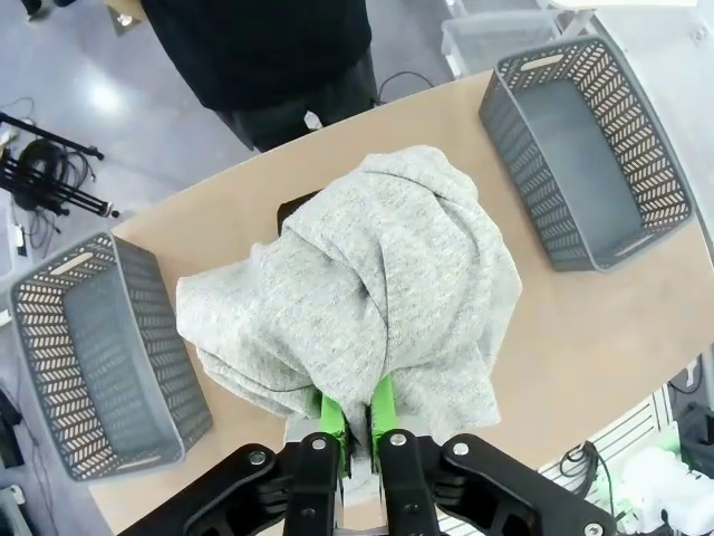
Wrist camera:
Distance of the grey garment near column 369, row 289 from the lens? around 0.125 m
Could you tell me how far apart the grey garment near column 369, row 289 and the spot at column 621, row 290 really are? around 0.586 m
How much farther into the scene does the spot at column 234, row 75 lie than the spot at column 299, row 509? around 0.493 m
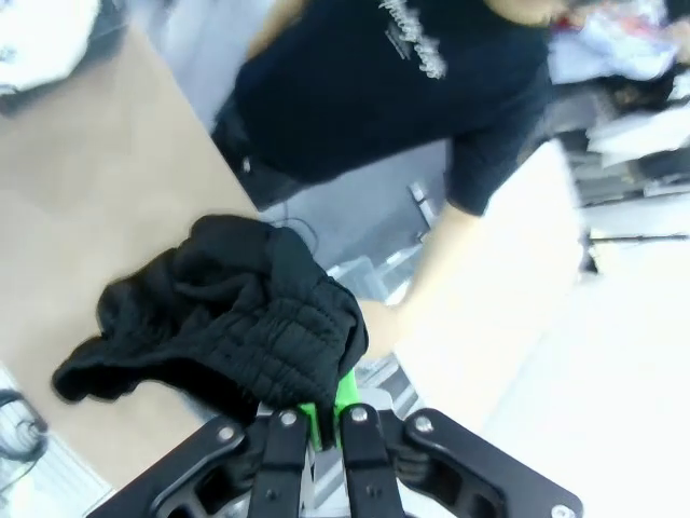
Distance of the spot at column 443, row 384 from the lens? around 1.070 m
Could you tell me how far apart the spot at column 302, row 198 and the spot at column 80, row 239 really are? around 1.311 m
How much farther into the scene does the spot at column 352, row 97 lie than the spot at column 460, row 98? around 0.089 m
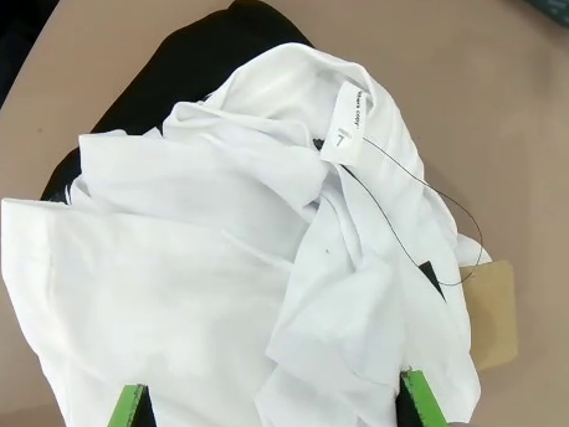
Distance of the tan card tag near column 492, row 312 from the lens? around 0.206 m
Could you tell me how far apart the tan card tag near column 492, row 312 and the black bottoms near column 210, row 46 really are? around 0.205 m
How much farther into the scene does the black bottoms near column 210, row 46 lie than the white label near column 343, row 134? around 0.062 m
